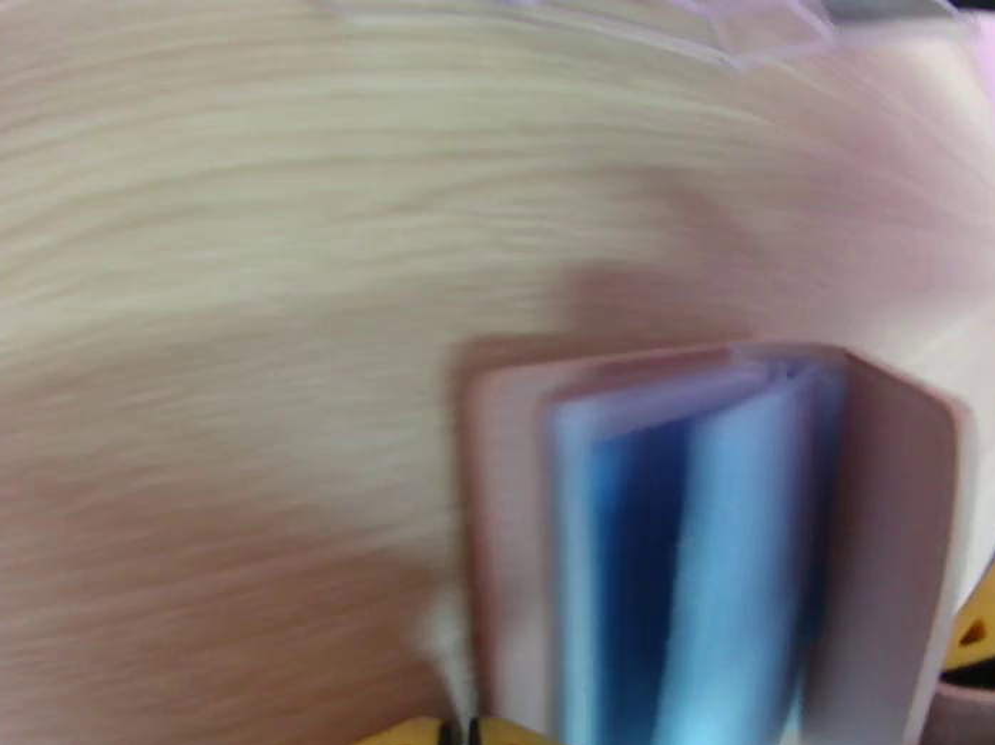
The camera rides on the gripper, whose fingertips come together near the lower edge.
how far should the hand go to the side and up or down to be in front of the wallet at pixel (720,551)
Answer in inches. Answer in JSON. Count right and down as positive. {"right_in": 1.9, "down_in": -0.8}
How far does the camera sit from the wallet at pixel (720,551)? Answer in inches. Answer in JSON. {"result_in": 4.0}
